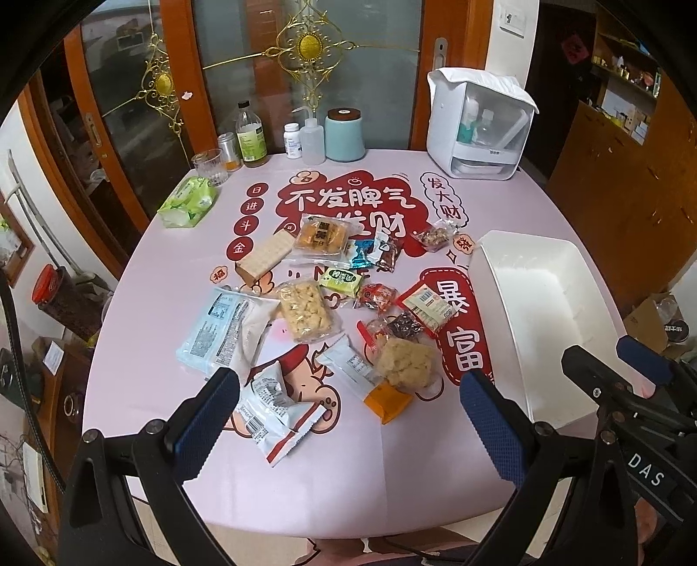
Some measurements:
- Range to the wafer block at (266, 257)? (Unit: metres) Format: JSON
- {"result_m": 0.456}
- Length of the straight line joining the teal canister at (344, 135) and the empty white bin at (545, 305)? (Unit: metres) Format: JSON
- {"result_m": 0.609}
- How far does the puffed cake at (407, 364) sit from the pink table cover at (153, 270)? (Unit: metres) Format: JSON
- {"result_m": 0.532}
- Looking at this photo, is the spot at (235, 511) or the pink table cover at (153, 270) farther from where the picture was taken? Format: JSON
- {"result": "pink table cover at (153, 270)"}
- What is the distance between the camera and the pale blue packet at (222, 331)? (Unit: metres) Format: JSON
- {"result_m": 0.358}
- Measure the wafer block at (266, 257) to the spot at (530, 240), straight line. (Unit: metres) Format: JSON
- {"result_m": 0.480}
